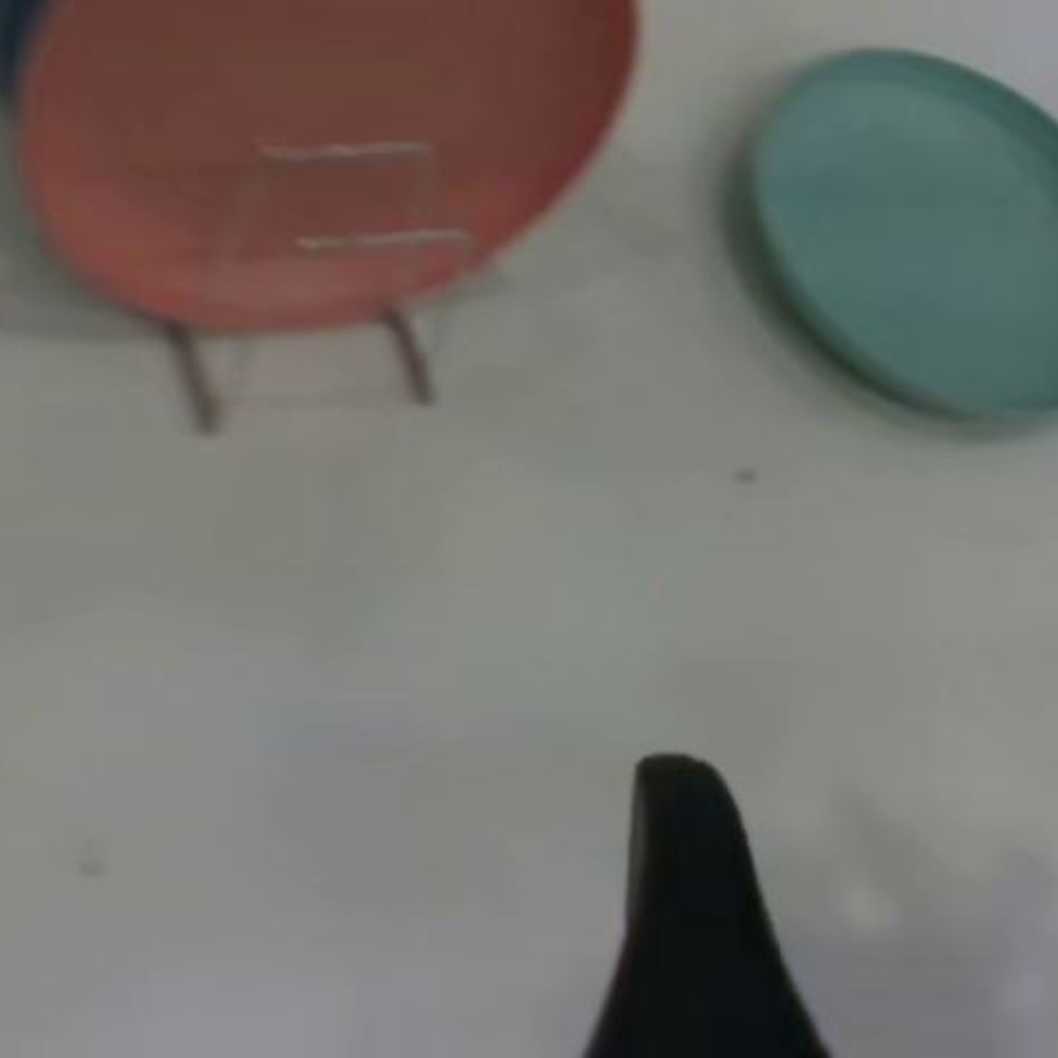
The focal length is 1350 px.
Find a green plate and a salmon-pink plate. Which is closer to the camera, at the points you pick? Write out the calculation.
Green plate: pixel (948, 241), depth ≈ 60.7 cm
Salmon-pink plate: pixel (243, 164), depth ≈ 46.5 cm
Compare the depths: 46.5 < 60.7
Closer to the camera: salmon-pink plate
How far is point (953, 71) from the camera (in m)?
0.644
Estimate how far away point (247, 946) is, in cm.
40.2
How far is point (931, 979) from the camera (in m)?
0.457
